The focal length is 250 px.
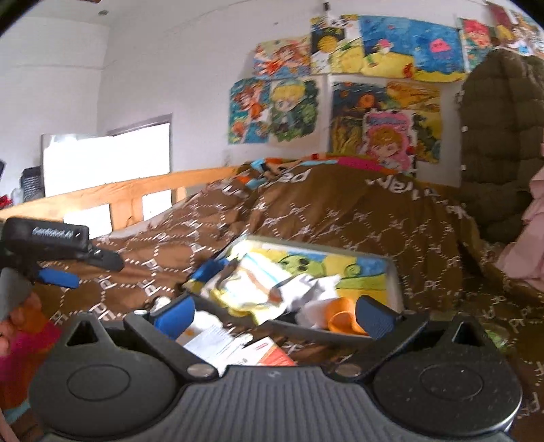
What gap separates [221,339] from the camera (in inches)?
10.44

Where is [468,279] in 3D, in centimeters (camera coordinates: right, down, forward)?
(44.9, 10.1, 45.7)

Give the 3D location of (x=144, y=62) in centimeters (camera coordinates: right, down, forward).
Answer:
(-104.4, -138.3, 144.7)

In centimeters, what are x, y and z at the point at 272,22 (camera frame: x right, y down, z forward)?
(-2.0, -118.8, 102.5)

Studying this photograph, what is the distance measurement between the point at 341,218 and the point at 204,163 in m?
1.087

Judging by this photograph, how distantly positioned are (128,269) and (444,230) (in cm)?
68.3

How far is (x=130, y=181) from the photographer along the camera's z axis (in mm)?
621

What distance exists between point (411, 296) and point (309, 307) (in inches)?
8.27

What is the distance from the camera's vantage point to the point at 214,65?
123.7 centimetres

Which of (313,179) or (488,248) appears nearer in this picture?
(488,248)

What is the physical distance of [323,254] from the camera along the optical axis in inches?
22.32

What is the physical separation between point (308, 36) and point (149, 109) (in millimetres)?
1236

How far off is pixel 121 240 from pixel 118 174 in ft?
6.049

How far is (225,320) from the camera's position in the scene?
0.381m

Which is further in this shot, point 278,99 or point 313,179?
point 278,99

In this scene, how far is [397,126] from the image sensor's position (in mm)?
959

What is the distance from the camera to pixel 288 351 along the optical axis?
0.330 metres

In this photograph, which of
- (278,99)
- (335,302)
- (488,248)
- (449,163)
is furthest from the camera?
(278,99)

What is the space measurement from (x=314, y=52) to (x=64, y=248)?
1.309 meters

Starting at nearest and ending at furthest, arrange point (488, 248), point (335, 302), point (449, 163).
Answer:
1. point (335, 302)
2. point (488, 248)
3. point (449, 163)

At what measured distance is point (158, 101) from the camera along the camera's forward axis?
1479 mm

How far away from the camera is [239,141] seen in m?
1.309

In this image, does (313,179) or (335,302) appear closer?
(335,302)
